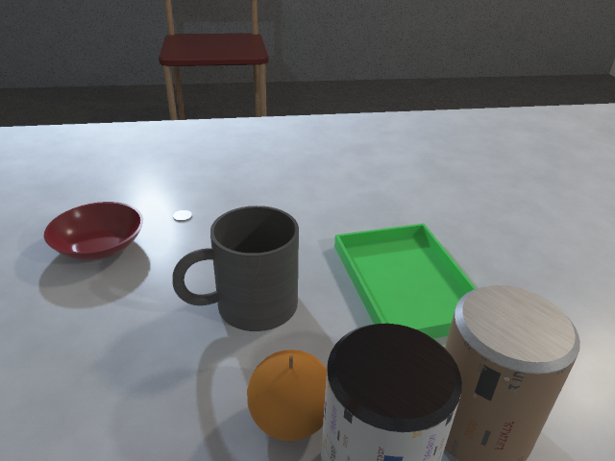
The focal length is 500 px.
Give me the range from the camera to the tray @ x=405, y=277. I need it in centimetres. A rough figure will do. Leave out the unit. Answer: 50
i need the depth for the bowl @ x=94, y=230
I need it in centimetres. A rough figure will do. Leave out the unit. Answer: 56
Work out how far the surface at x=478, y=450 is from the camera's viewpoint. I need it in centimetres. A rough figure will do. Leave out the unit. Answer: 33
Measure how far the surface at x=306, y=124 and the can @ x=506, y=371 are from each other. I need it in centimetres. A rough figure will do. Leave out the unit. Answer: 62
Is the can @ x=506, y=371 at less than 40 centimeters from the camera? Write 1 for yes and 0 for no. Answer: 1
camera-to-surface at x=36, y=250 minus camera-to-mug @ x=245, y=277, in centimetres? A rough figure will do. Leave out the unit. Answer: 13
